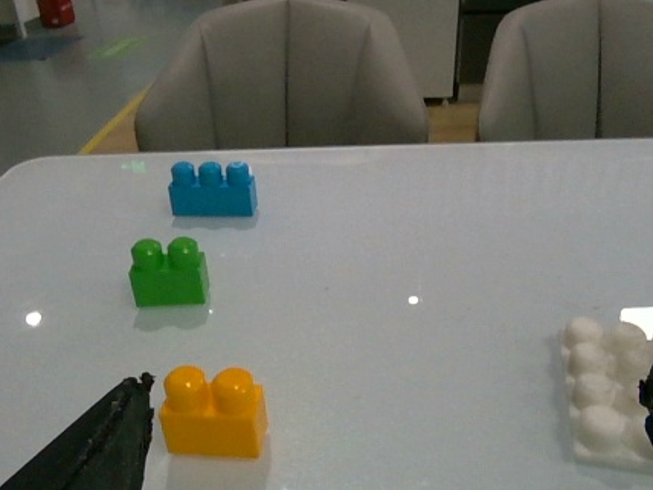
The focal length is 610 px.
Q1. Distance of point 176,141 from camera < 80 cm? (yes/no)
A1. No

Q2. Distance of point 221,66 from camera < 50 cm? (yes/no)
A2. No

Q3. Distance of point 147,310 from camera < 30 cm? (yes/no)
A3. No

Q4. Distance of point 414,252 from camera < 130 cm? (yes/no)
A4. Yes

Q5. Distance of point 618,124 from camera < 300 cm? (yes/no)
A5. Yes

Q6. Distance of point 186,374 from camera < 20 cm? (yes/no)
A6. No

